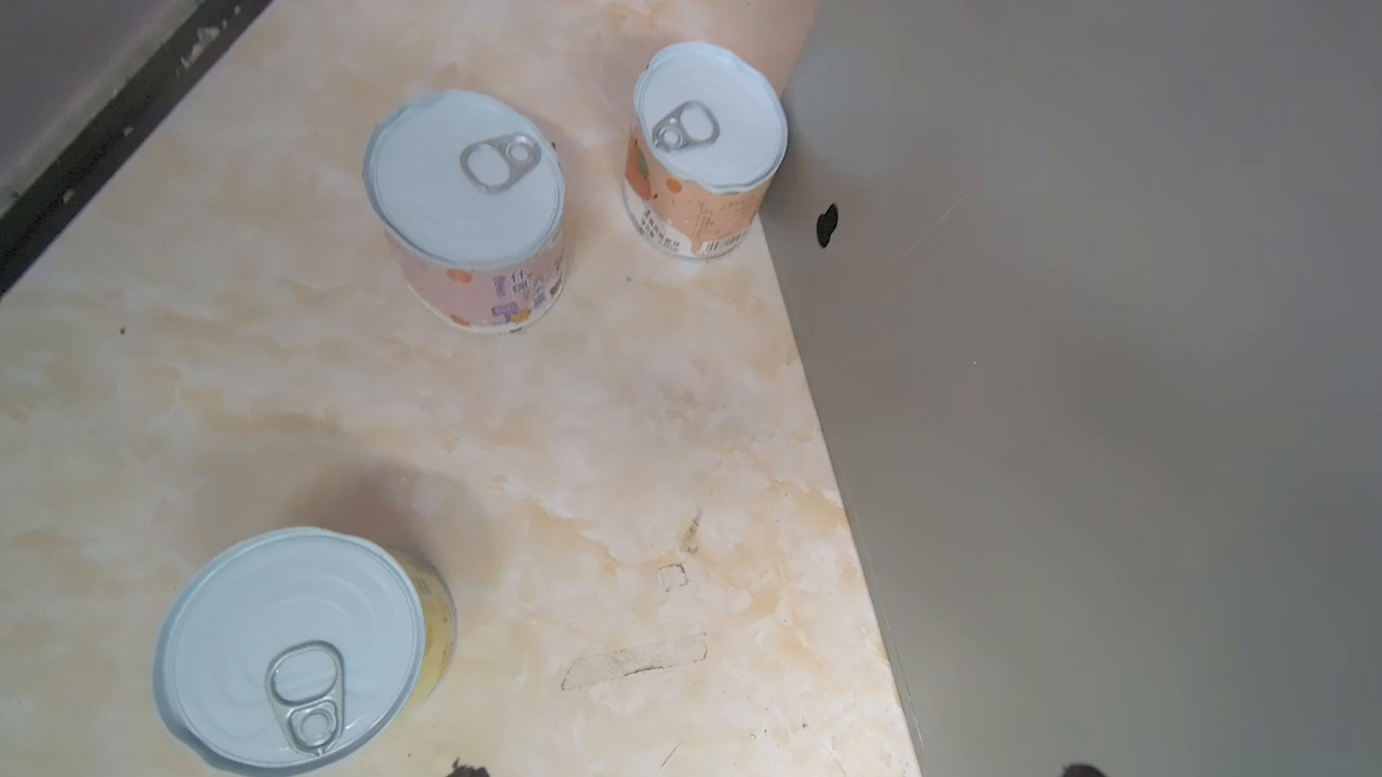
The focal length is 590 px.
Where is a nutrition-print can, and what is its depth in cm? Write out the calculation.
Location: (708, 144)
Opposite edges: (630, 142), (780, 160)
Apparent size = √((780 − 630)² + (160 − 142)²) = 151 px
Physical size ≈ 7.2 cm
Distance from the camera = focal length × physical size ÷ apparent size = 590 × 7.2 ÷ 151 = 28.1 cm
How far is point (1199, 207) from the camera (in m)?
0.138
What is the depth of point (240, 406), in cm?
25.2
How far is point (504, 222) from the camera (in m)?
0.243
